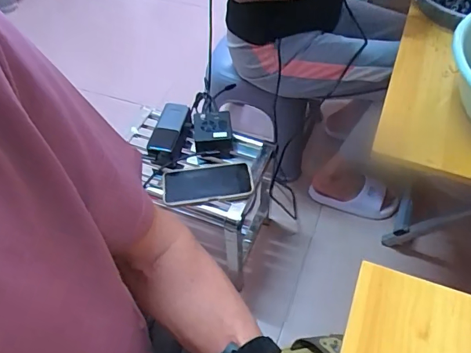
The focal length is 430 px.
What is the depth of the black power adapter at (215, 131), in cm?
85.1
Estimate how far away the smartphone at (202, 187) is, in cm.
81.2
